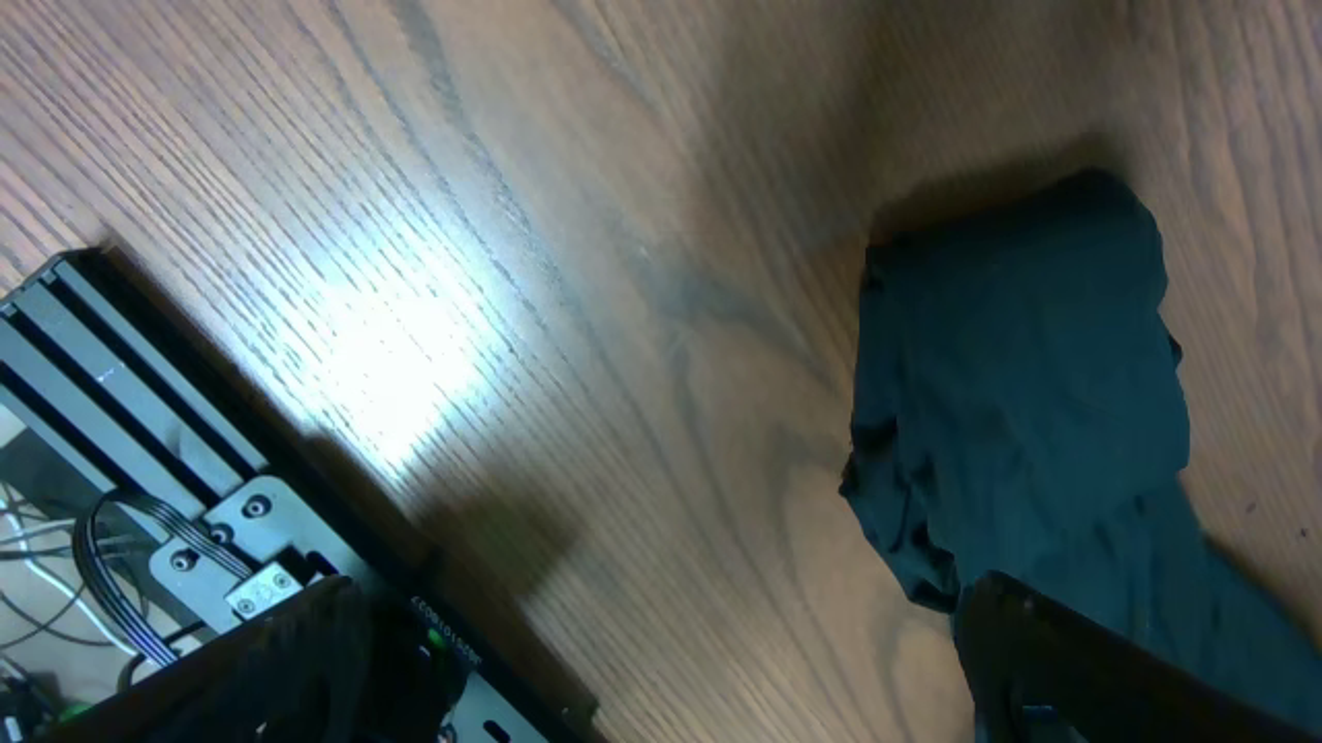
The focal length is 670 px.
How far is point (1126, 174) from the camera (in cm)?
29.1
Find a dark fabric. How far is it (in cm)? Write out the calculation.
Location: (1021, 426)
Edge pixels: (890, 568), (1185, 455)
Size in the image = √((1185 − 890)² + (568 − 455)²) = 316 px
Real size ≈ 14.2 cm
Distance from the camera = focal length × real size / size in the image = 670 × 14.2 / 316 = 30.1 cm
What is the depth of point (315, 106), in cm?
25.4
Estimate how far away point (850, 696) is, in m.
0.355
